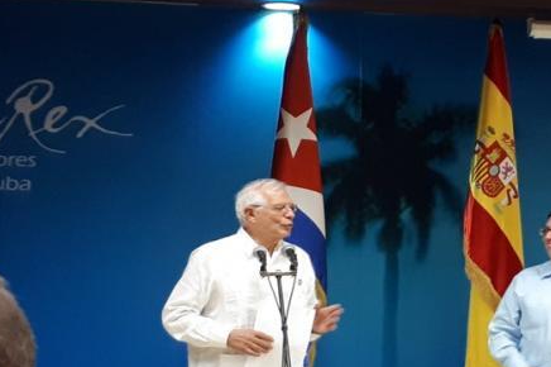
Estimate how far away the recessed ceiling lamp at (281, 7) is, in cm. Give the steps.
Edges: (261, 6), (301, 7)
Real size ≈ 19.9 cm
Size in pixels = √((301 - 261)² + (7 - 6)²) = 40 px
Focal length ≈ 1250 px
Depth = focal length × real size / size in pixels = 1250 × 19.9 / 40 = 621.9 cm
